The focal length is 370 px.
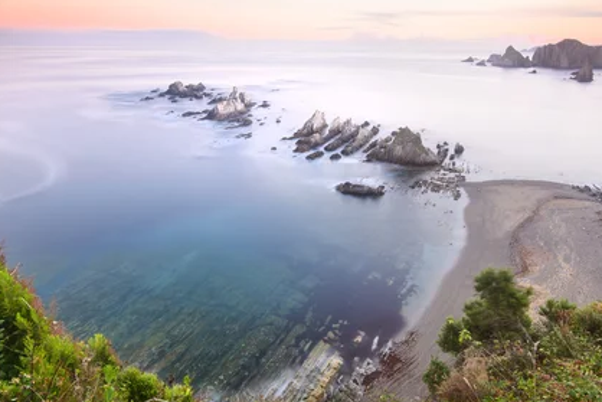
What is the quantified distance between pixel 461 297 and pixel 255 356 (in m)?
13.0

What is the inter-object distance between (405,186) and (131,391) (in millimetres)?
35693

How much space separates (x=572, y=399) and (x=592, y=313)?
25.7 ft

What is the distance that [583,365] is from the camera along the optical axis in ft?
16.9

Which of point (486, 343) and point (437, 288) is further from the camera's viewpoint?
point (437, 288)

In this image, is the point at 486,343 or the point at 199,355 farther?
the point at 199,355

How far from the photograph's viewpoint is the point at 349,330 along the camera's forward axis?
2090 centimetres

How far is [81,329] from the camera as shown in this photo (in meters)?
22.0

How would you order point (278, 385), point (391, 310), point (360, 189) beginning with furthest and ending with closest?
1. point (360, 189)
2. point (391, 310)
3. point (278, 385)

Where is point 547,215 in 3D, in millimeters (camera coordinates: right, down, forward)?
(22760, 1304, 31549)

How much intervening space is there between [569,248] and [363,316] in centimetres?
1716

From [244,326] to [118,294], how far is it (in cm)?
884

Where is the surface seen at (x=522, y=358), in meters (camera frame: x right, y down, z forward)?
(4.53, 3.17, 7.25)

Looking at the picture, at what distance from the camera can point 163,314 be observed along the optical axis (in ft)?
75.1

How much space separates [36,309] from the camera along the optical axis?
7.91 m

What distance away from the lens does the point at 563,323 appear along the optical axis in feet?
33.0

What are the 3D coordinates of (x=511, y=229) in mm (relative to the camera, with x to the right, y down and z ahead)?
(18229, 2440, 29984)

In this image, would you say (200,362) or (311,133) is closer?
(200,362)

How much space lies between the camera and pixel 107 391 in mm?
4408

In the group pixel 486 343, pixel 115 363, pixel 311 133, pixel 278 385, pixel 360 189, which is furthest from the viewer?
pixel 311 133

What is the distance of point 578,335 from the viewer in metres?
8.78

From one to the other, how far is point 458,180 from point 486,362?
119ft

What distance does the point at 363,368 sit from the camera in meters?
18.4
